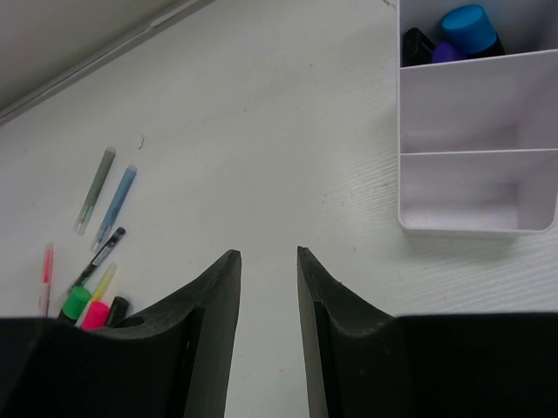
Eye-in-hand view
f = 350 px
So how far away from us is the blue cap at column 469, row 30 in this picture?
approximately 8.6in
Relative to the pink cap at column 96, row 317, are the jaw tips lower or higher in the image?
higher
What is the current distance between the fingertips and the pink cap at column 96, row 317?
approximately 13.7in
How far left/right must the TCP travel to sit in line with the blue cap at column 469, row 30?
5.0in right
